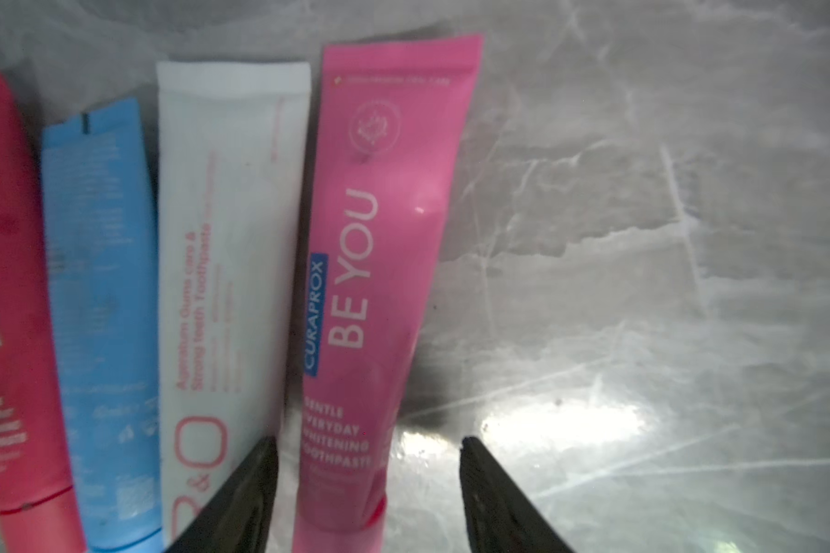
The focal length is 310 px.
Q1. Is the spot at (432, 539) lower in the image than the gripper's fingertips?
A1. Yes.

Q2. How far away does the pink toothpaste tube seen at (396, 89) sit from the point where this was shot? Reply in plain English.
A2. Its depth is about 8.0 centimetres.

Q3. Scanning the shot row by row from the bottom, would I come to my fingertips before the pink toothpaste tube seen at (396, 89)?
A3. Yes.

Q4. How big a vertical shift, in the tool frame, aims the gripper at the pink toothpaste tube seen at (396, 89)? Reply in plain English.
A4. Offset is 9.3 centimetres up.

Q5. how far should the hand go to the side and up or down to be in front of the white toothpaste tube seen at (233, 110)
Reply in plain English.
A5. 4.1 centimetres left and 8.8 centimetres up, roughly.

